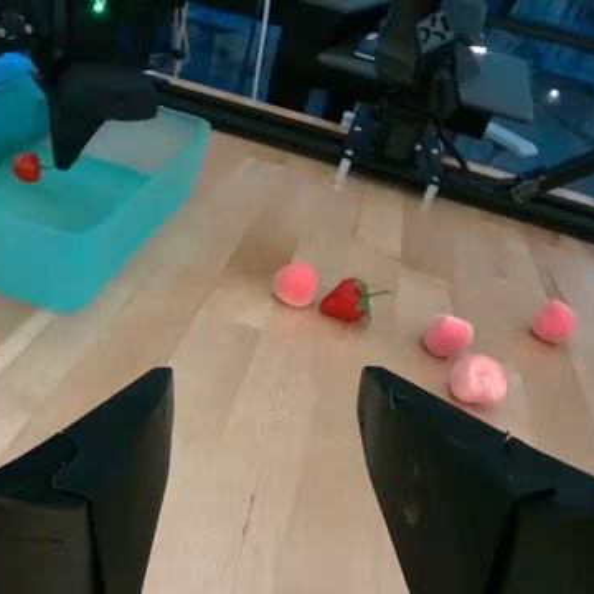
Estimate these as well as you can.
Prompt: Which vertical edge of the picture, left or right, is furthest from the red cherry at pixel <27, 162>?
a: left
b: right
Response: b

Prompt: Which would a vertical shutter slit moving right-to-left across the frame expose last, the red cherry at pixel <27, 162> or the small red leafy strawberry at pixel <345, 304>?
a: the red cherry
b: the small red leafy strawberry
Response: a

